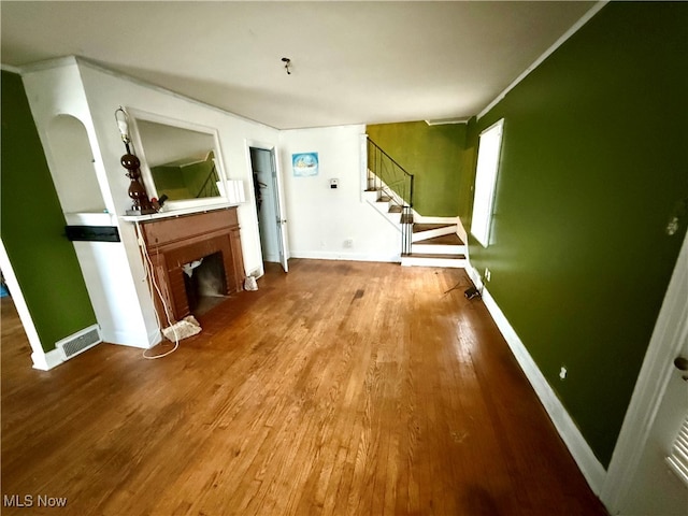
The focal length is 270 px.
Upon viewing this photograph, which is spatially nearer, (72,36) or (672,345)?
(672,345)

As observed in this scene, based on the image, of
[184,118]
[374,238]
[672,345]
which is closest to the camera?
[672,345]

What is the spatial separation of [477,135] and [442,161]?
3.62ft

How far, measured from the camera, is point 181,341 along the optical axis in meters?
2.72

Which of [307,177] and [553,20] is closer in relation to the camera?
[553,20]

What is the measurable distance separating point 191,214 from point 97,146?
1.01 metres

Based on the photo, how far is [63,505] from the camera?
134 centimetres

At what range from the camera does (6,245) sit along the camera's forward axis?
212cm

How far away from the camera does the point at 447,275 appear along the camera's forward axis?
438 centimetres

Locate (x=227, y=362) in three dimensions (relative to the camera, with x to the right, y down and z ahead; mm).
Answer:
(-1046, 940, 2385)

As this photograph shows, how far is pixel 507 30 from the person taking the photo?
1768mm

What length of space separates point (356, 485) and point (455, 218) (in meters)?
5.14

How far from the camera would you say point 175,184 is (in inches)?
114

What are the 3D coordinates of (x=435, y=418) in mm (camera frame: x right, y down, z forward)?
(614, 1074, 1778)

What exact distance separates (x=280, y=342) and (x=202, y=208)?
186 cm

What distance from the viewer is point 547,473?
1428 millimetres

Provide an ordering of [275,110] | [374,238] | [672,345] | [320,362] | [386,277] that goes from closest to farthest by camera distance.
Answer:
[672,345]
[320,362]
[275,110]
[386,277]
[374,238]

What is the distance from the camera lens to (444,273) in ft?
14.7

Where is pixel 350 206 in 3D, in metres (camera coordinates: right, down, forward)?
(0.13, -0.98, 5.10)

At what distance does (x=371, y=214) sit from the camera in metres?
5.06

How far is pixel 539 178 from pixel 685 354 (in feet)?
5.01

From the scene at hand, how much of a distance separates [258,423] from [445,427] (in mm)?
1228
